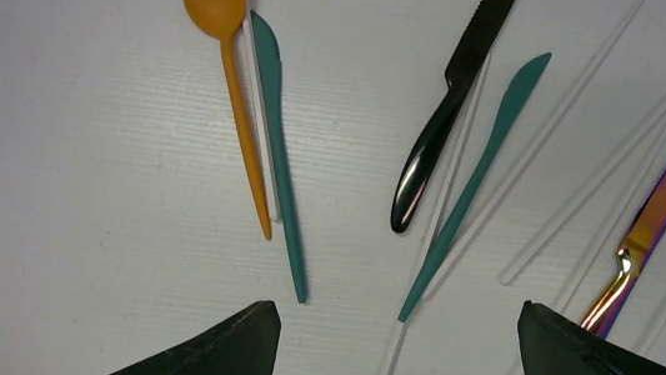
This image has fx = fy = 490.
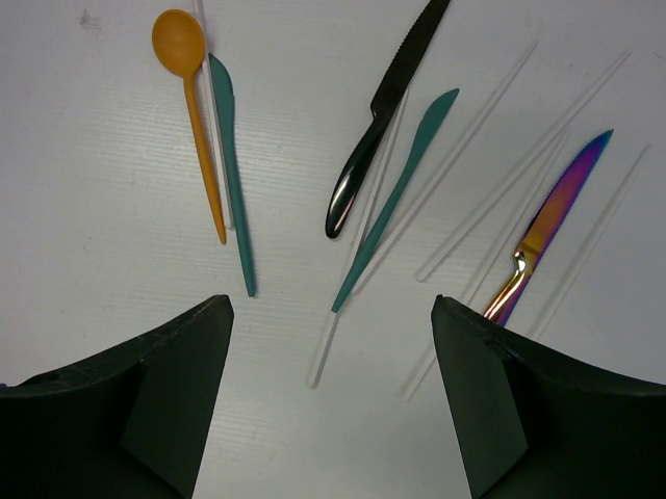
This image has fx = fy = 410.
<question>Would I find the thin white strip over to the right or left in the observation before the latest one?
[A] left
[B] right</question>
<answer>B</answer>
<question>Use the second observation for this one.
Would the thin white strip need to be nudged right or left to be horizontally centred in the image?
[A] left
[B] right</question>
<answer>A</answer>
